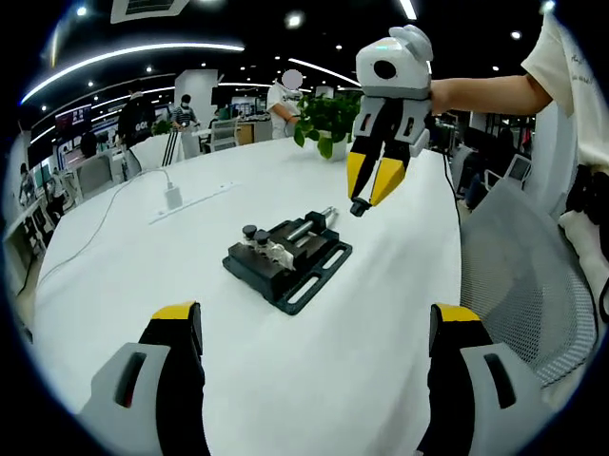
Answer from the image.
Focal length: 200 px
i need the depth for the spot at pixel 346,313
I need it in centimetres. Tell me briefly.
The depth of the spot at pixel 346,313 is 20.8 cm.
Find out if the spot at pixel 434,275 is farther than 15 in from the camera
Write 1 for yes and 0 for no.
0
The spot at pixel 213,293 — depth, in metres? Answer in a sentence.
The range from the camera to the spot at pixel 213,293 is 0.220 m.
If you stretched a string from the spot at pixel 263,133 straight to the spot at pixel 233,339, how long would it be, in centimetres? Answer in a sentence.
The real-world distance between the spot at pixel 263,133 and the spot at pixel 233,339 is approximately 517.5 cm.
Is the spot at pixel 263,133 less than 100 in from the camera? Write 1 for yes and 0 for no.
0
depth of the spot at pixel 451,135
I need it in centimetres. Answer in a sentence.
Along the camera's viewing axis, the spot at pixel 451,135 is 370.2 cm out.
